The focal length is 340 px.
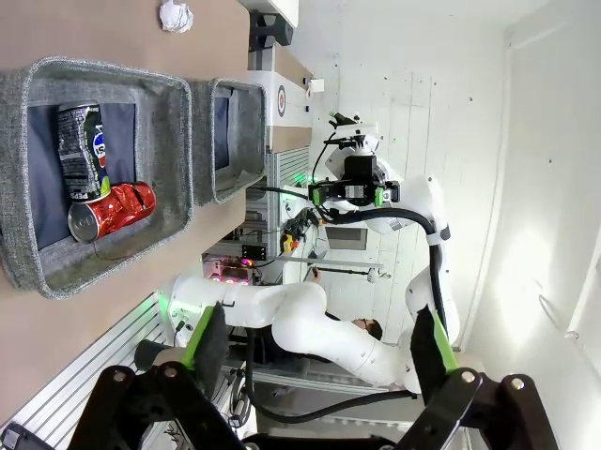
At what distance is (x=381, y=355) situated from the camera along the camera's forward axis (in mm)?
745

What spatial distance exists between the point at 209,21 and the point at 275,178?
1.302 metres

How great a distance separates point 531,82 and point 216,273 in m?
3.207

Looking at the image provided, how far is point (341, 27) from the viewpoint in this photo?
119.90 inches

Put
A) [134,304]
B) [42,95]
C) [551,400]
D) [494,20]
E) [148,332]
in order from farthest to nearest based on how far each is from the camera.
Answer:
[494,20], [551,400], [148,332], [134,304], [42,95]

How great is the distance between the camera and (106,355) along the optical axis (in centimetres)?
59.4

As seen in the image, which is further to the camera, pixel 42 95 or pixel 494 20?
pixel 494 20

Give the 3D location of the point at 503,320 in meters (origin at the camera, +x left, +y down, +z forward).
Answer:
(-1.869, 0.844, 2.731)

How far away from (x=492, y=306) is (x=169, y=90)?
135.60 inches

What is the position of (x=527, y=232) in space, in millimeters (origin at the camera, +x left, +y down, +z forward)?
(-1934, 19, 2513)

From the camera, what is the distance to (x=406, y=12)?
2859 mm

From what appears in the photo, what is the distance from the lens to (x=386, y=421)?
120.72 inches

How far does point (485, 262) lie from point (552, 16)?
2568 mm

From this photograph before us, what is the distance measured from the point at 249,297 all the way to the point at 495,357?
2.951 m

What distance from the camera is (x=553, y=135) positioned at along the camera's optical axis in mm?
2118

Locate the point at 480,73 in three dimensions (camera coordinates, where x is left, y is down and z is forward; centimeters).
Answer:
(-177.8, -157.3, 286.2)

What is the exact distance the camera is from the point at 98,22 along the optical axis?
323 mm

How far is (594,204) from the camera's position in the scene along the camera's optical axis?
1.613 m

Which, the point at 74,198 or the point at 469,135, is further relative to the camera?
the point at 469,135

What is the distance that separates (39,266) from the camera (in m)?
0.230

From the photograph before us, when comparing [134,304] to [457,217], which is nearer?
[134,304]

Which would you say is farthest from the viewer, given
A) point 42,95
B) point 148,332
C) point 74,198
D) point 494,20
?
point 494,20

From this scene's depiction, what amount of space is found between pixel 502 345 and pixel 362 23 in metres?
3.409
